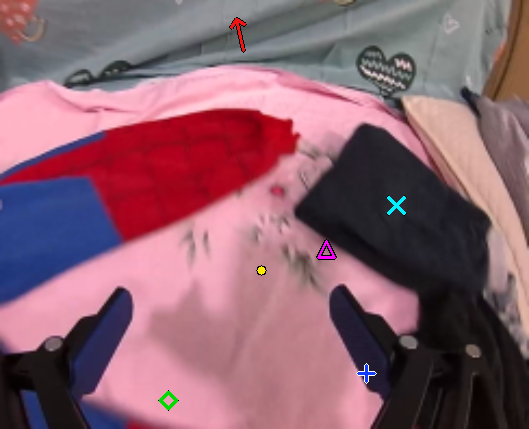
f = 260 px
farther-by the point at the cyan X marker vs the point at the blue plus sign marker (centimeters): 14.7
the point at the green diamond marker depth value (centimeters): 12.6
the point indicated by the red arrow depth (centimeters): 33.7
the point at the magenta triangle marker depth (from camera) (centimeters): 22.5
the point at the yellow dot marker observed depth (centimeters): 20.2
